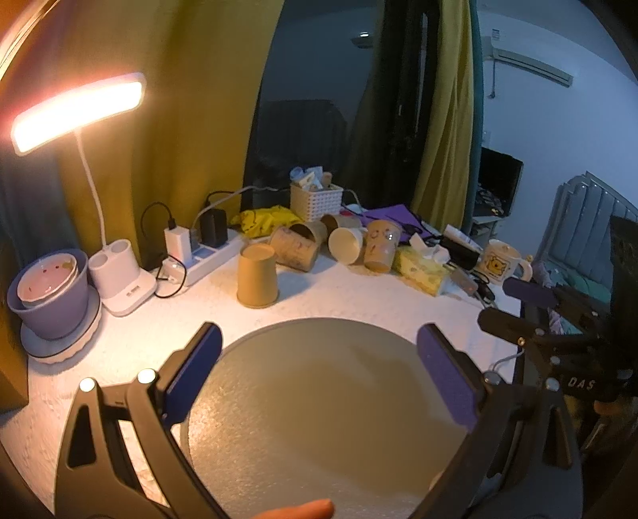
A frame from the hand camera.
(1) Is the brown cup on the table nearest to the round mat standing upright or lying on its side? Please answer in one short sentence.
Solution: The cup is standing upright.
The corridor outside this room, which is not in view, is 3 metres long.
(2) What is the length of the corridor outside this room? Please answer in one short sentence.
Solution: The corridor is 3 metres long.
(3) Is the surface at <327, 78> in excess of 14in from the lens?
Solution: yep
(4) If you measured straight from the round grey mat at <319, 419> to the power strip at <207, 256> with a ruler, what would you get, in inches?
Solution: 13.1in
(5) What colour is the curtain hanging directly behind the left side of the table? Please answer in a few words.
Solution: Mustard yellow.
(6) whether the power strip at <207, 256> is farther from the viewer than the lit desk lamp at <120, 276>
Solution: yep
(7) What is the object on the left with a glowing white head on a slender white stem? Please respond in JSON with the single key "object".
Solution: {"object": "desk lamp"}
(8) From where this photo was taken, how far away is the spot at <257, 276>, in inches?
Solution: 13.3in
